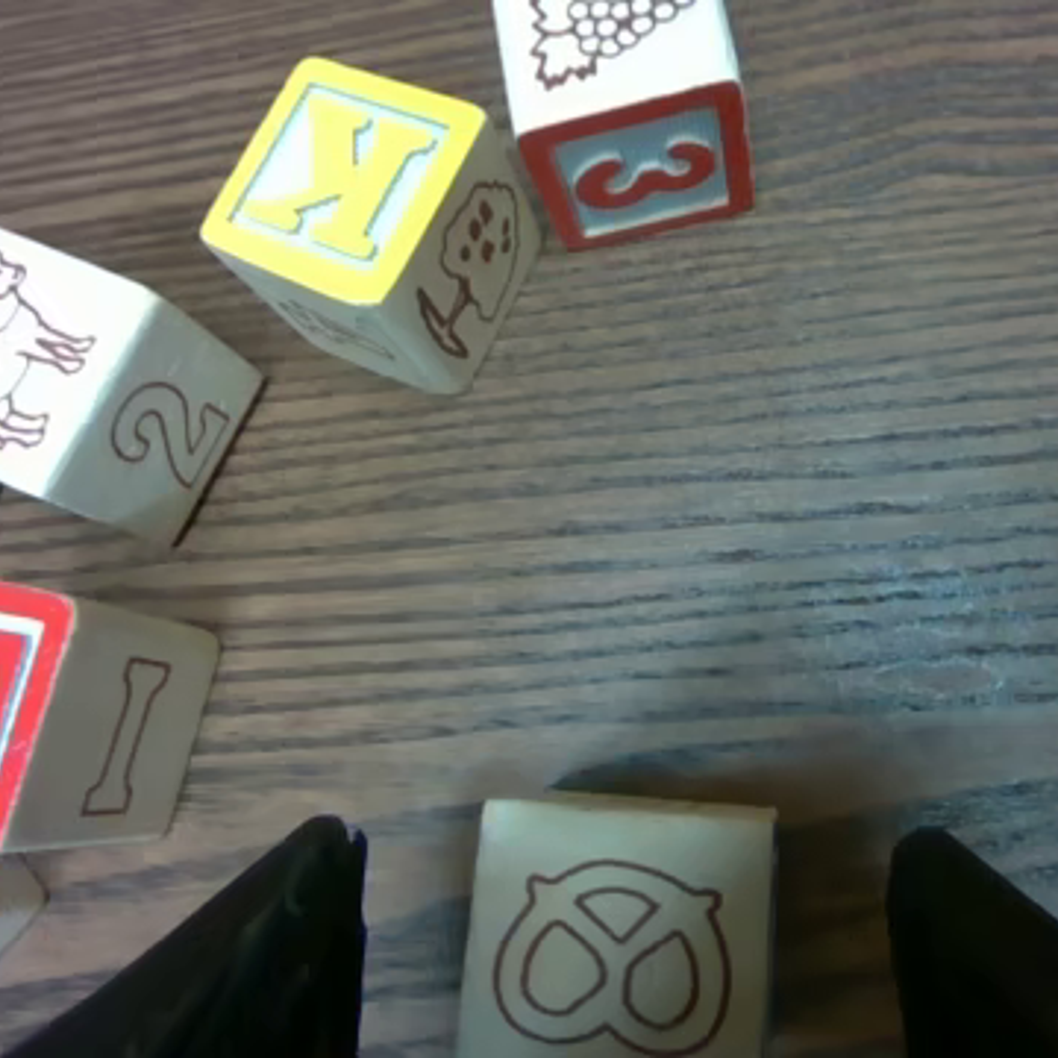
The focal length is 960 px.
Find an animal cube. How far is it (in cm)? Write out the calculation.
Pixel: (371, 221)
Endpoints: (247, 150), (516, 289)
Span in pixels = sqrt((516 - 247)**2 + (289 - 150)**2) = 303 px
Real span ~ 4.0 cm
Distance from the camera = focal length * real span / span in pixels = 960 * 4.0 / 303 = 12.7 cm
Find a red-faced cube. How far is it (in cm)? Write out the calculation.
Pixel: (624, 92)
Endpoints: (516, 128), (743, 91)
Span in pixels = sqrt((743 - 516)**2 + (128 - 91)**2) = 230 px
Real span ~ 2.9 cm
Distance from the camera = focal length * real span / span in pixels = 960 * 2.9 / 230 = 12.1 cm
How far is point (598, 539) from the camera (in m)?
0.136
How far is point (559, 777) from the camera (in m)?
0.128
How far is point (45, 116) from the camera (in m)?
0.171
